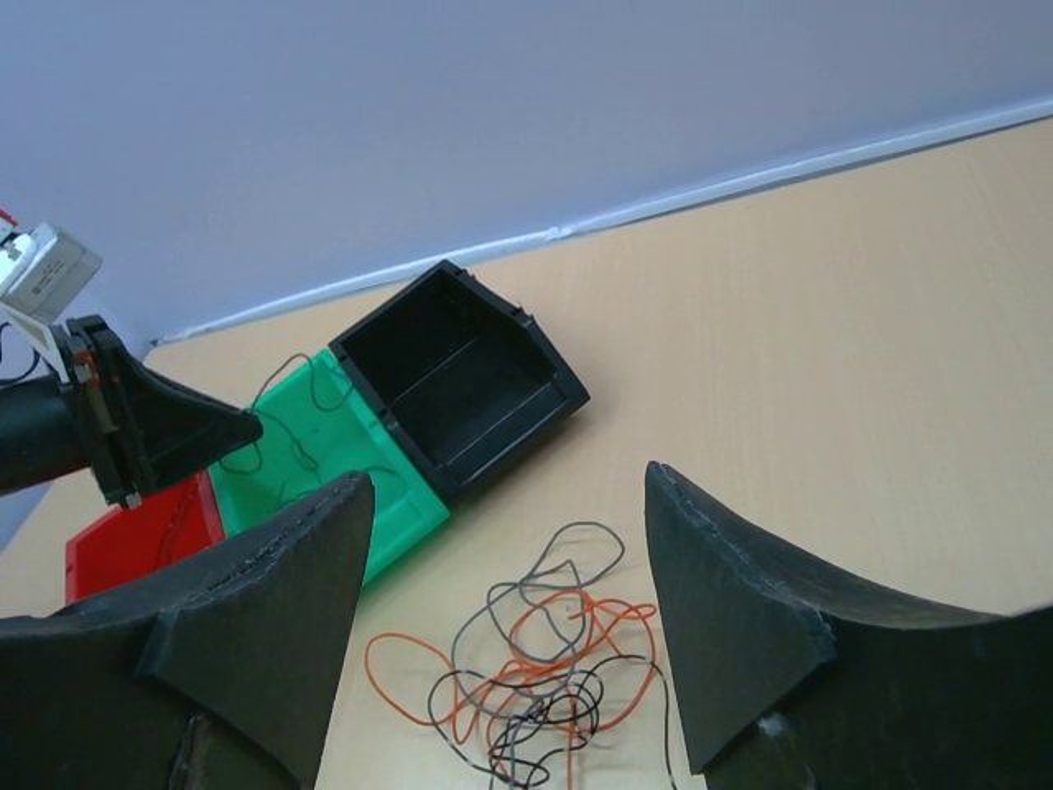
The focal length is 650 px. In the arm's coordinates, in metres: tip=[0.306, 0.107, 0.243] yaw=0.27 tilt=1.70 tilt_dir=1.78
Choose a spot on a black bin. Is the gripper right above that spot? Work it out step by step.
Black bin: at (466, 382)
Spot straight below the gripper: (722, 781)
Error right in the picture ≈ -0.137 m
Error up in the picture ≈ 0.313 m
Picture right, in the arm's axes = (cos(yaw), sin(yaw)) = (cos(0.27), sin(0.27)) = (0.964, 0.267)
Picture up, in the arm's axes = (-sin(yaw), cos(yaw)) = (-0.267, 0.964)
Move = error right * picture right + error up * picture up = -0.137 * (0.964, 0.267) + 0.313 * (-0.267, 0.964) = (-0.216, 0.265) m
New position = tip + move = (0.306, 0.107) + (-0.216, 0.265) = (0.090, 0.372) m
Distance to move = sqrt((-0.216)^2 + 0.265^2) = 0.342 m
Lined up (within 0.02 m)? 0.342 >= 0.02, so no
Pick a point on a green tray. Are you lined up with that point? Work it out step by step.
Green tray: at (346, 440)
Spot straight below the gripper: (722, 781)
Error right in the picture ≈ -0.249 m
Error up in the picture ≈ 0.288 m
Picture right, in the arm's axes = (cos(yaw), sin(yaw)) = (cos(0.27), sin(0.27)) = (0.964, 0.267)
Picture up, in the arm's axes = (-sin(yaw), cos(yaw)) = (-0.267, 0.964)
Move = error right * picture right + error up * picture up = -0.249 * (0.964, 0.267) + 0.288 * (-0.267, 0.964) = (-0.317, 0.211) m
New position = tip + move = (0.306, 0.107) + (-0.317, 0.211) = (-0.011, 0.318) m
Distance to move = sqrt((-0.317)^2 + 0.211^2) = 0.381 m
Lined up (within 0.02 m)? 0.381 >= 0.02, so no
